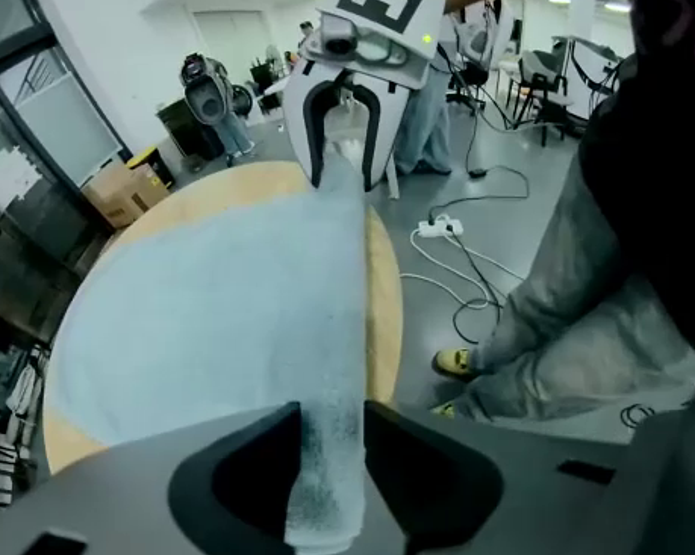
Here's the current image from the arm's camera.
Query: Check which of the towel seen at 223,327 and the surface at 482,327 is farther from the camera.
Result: surface at 482,327
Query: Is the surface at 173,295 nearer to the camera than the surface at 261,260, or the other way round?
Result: surface at 261,260
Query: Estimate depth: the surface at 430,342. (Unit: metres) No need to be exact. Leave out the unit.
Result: 0.86
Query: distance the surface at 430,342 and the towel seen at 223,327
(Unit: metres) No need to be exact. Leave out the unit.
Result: 0.86
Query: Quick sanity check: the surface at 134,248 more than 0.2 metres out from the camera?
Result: yes
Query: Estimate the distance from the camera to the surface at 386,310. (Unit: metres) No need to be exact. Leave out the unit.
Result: 0.17
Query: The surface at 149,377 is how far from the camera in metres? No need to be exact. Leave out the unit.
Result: 0.16
